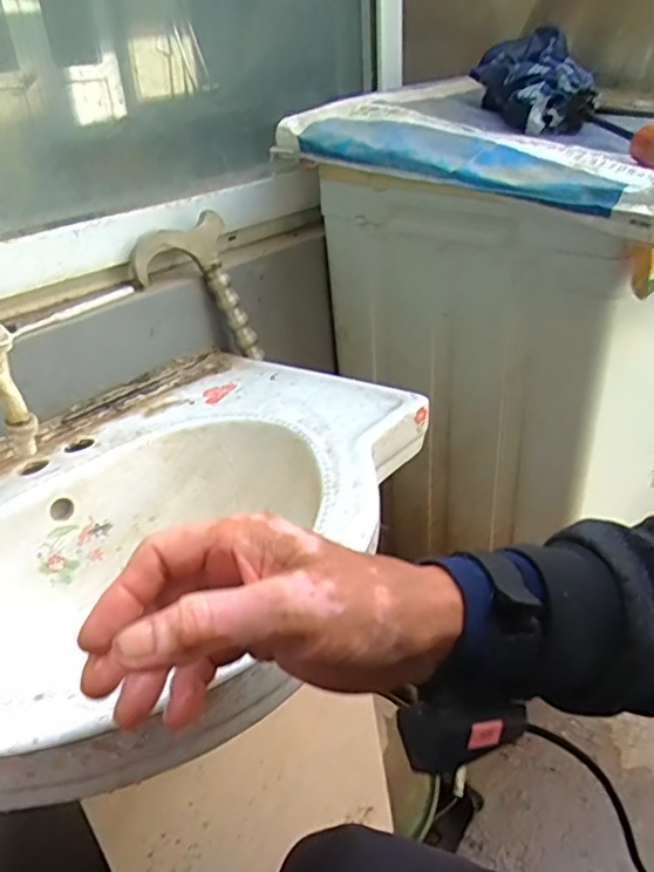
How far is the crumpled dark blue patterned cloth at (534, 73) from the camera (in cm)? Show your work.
Edges: (471, 77), (593, 77)
Actual size ≈ 16.7 cm
Size in the image = 593 - 471 = 122 px
Focal length ≈ 650 px
Depth = focal length × actual size / size in the image = 650 × 16.7 / 122 = 89.0 cm
